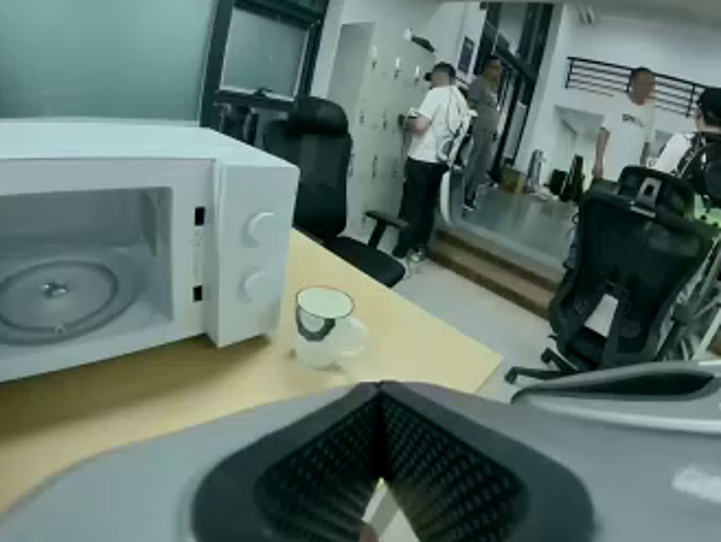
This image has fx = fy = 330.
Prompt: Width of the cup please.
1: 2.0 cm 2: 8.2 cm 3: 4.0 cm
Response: 2

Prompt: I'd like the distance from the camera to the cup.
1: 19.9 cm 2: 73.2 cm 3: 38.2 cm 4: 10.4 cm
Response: 3

